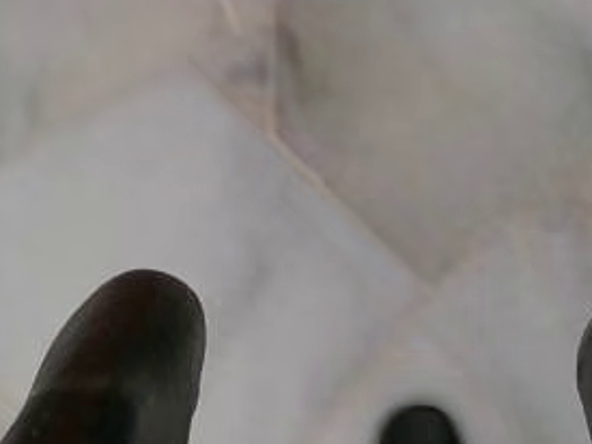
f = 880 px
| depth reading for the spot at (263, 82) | 0.696 m |
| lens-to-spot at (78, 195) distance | 0.699 m |
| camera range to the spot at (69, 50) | 0.717 m |
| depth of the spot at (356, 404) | 0.652 m |
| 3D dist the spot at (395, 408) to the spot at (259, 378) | 0.106 m |
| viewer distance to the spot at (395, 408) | 0.649 m |
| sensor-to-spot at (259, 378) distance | 0.663 m |
